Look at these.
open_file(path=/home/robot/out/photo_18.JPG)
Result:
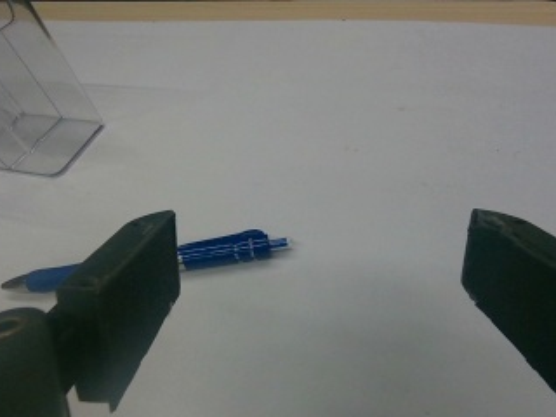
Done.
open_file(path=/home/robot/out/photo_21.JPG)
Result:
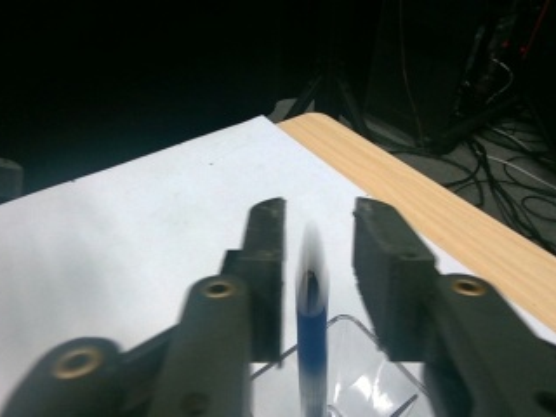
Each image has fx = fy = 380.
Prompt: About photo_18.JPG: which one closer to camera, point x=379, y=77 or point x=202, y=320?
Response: point x=202, y=320

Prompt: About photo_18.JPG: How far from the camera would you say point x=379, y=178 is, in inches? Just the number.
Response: 8.4

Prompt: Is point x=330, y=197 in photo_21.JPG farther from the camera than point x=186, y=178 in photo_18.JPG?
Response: yes

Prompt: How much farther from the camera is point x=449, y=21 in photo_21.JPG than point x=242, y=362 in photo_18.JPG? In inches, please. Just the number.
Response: 42.1

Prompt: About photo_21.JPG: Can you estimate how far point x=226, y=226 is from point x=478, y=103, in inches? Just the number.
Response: 64.4

